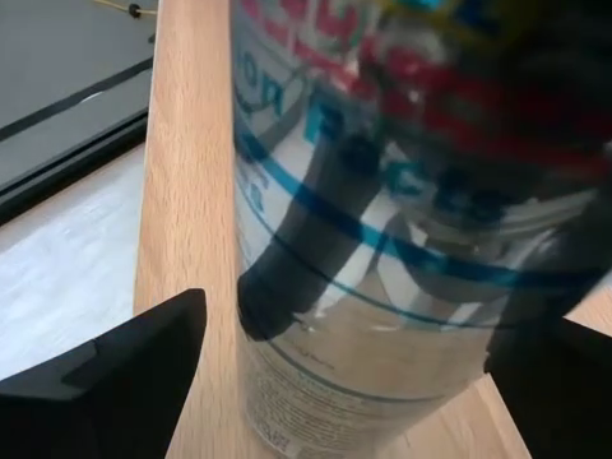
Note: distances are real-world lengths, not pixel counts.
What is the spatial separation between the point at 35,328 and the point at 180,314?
258 millimetres

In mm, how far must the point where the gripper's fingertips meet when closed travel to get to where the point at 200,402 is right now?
57

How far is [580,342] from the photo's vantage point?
0.074 metres

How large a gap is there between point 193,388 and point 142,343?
0.066m

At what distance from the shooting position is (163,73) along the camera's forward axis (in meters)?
0.234

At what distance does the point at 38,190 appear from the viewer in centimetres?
34.6

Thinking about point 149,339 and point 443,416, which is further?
point 443,416

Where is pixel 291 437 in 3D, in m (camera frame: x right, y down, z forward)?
(-0.004, 0.052, 0.102)

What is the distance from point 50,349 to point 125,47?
2059 mm

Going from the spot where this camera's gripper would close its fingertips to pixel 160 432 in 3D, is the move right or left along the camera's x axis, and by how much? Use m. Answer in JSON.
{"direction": "left", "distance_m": 0.037}

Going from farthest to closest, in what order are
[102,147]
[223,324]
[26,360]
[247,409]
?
[102,147]
[26,360]
[223,324]
[247,409]

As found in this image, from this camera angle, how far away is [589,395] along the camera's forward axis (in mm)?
69

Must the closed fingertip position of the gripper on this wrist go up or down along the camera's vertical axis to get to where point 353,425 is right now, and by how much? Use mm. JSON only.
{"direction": "down", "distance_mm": 22}

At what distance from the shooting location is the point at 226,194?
184 mm

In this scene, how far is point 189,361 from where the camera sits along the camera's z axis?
3.67 inches

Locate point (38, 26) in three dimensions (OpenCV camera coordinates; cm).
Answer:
(-130.9, -99.6, 198.8)

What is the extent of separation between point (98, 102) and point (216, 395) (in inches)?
73.27

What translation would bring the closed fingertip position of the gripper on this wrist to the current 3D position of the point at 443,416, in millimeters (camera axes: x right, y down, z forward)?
(37, 41, 25)

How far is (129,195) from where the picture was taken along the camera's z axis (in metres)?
0.364

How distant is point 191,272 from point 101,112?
176.0cm

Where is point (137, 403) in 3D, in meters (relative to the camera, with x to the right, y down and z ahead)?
(-0.029, 0.030, 0.071)

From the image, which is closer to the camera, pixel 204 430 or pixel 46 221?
pixel 204 430

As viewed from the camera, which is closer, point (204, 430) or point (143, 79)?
point (204, 430)

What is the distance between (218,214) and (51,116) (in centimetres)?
177.9

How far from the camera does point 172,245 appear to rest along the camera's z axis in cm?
16.4

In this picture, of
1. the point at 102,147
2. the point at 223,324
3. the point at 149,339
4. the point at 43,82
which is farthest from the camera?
the point at 43,82

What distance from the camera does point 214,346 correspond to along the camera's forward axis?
0.460 ft
